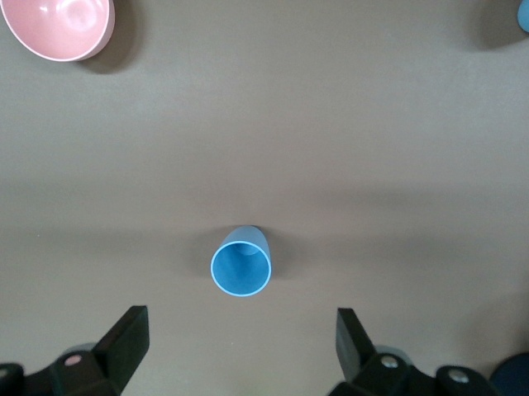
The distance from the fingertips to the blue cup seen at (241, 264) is 0.33m.
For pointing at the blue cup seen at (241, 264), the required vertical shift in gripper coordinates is down.
